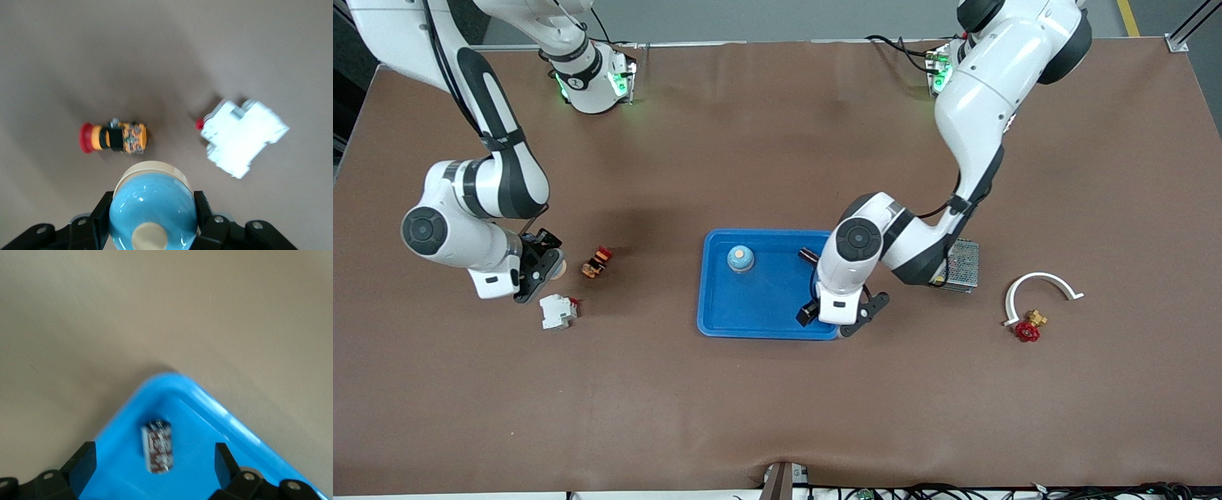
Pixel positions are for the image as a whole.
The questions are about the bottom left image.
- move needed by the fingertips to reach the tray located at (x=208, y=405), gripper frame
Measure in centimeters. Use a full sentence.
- The TCP reaches the tray located at (x=208, y=405) after a tool-frame translation of 4.8 cm right, 3.3 cm up and 2.6 cm forward.
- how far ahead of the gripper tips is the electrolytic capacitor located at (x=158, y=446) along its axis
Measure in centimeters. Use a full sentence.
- The forward offset of the electrolytic capacitor located at (x=158, y=446) from the gripper's fingertips along the approach axis is 2.6 cm.
